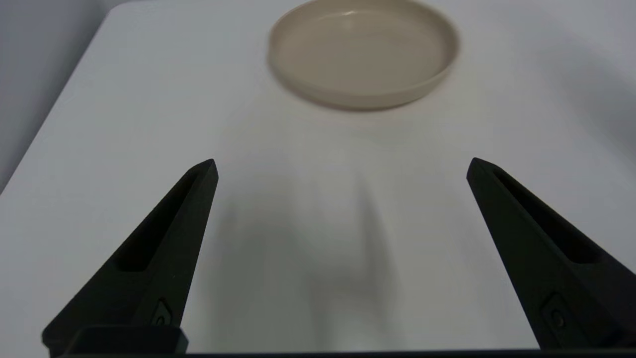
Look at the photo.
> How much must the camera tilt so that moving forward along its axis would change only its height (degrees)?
38
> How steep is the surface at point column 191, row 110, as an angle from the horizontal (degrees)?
0
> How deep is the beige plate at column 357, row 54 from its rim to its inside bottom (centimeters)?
2.5
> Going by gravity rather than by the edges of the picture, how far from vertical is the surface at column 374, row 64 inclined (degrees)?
88
